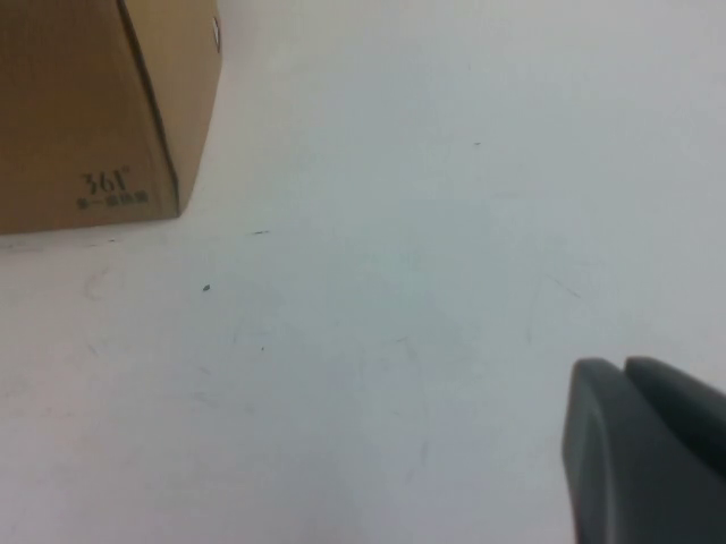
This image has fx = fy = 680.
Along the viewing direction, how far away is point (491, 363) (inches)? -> Maybe 11.4 in.
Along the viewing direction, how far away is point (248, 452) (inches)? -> Maybe 10.4 in.
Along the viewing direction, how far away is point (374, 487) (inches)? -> Maybe 9.8 in.
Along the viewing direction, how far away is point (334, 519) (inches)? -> Maybe 9.5 in.
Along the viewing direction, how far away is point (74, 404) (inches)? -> Maybe 11.3 in.
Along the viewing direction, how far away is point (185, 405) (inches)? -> Maybe 11.2 in.
